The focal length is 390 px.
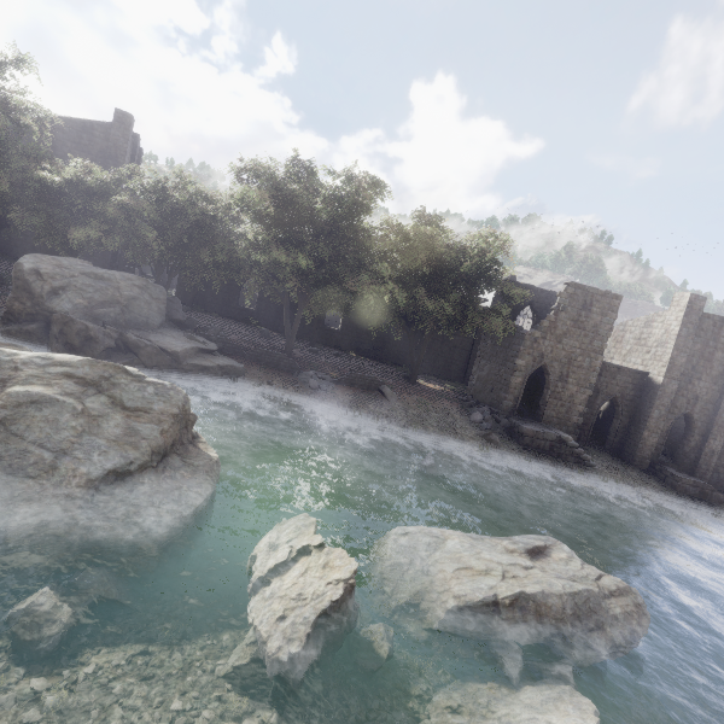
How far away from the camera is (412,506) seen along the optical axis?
14553 millimetres

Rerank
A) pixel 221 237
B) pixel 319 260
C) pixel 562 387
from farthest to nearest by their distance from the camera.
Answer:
1. pixel 562 387
2. pixel 221 237
3. pixel 319 260

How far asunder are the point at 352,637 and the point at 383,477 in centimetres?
815

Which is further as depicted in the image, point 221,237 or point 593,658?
point 221,237

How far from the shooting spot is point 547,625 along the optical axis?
28.3 feet

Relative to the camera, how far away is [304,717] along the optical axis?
621 centimetres

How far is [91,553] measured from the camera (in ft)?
24.2

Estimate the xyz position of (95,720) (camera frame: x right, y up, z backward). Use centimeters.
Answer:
(-363, -489, -530)

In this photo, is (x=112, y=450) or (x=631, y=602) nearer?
(x=112, y=450)

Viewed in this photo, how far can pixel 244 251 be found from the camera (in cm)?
2083

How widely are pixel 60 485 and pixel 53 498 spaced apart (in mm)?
258

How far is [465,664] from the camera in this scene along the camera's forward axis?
8276 millimetres

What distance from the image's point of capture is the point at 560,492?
20.4m

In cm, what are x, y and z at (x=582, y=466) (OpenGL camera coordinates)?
(1395, -660, -2504)

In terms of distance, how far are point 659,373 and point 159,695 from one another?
108 ft

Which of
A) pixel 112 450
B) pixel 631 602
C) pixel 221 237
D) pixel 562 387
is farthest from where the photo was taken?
pixel 562 387

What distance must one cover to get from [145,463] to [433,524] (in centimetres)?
962

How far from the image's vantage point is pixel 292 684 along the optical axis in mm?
6391

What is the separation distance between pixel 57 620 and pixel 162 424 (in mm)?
4128

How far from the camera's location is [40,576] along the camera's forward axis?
7.03 meters

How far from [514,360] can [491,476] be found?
975 centimetres

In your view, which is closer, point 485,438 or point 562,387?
point 485,438

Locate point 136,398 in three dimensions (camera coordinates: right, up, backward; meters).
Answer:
(-5.48, -0.89, -9.29)
